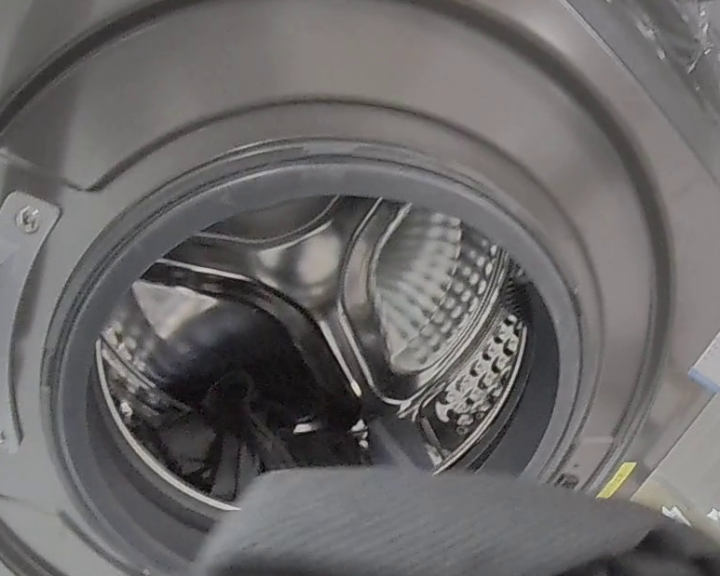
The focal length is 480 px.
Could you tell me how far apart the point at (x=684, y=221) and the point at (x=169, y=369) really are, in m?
~0.543 m
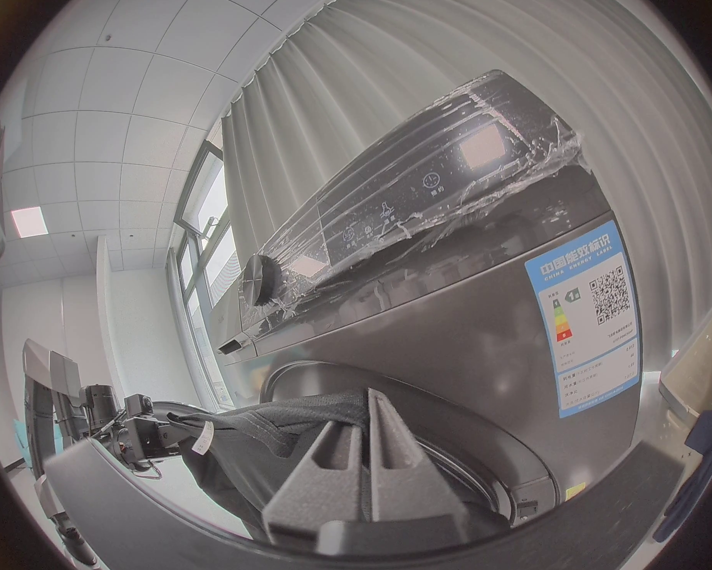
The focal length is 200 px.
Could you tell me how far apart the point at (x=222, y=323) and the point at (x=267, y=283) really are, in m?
~0.196 m
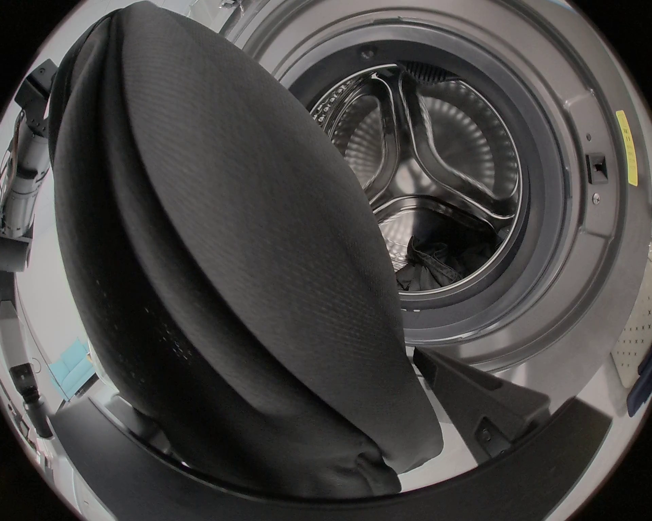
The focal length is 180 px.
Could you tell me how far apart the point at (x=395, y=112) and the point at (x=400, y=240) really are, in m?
~0.309 m
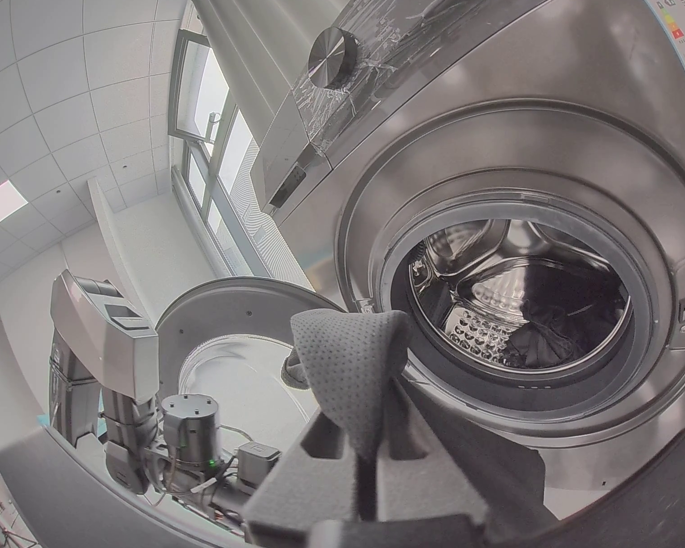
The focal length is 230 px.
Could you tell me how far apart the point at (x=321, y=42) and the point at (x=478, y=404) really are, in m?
~0.489 m
